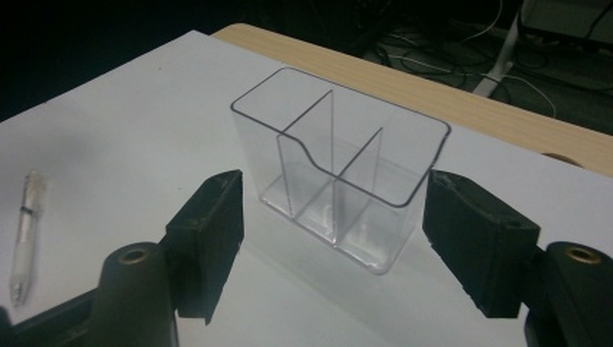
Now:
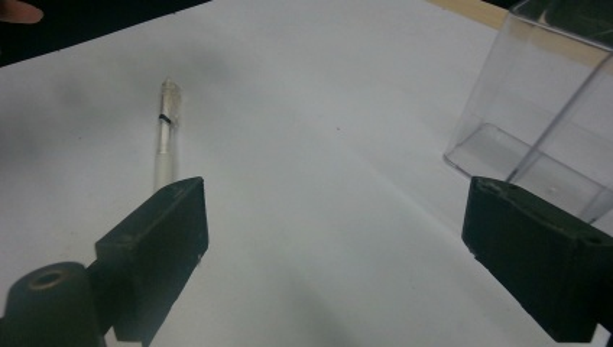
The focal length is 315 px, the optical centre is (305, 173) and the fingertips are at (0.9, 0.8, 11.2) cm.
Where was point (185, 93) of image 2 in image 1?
[50, 179]
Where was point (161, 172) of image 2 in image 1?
[19, 258]
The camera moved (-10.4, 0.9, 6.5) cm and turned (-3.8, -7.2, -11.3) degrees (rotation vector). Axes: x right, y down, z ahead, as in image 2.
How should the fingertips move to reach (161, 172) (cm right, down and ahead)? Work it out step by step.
Same point in image 1: (19, 258)
Lens distortion: small
Corrected for the turn = (19, 258) rotated by (3.8, 7.2, 11.3) degrees = (79, 181)
Shift in x = 79 - 161 = -82 px
Pixels from centre = 79 - 305 = -226 px
Depth = (focal length * move right - pixels from centre * move ahead) / shift = (315 * (-10.4) - (-226) * 6.5) / (-82) = (-3276 - (-1469)) / (-82) = -1807 / (-82) = 22.0 cm
Right of the camera = (x - centre x) * depth / focal length = (161 - 305) * 22.0 / 315 = -10.1 cm
Down from the camera = (y - centre y) * depth / focal length = (172 - 173) * 22.0 / 315 = -0.1 cm
From the fingertips = (right, down, depth) - fingertips = (-10.1, -0.1, 22.0) - (0.9, 0.8, 11.2) = (-11.0, -0.9, 10.8) cm
Between the fingers? no
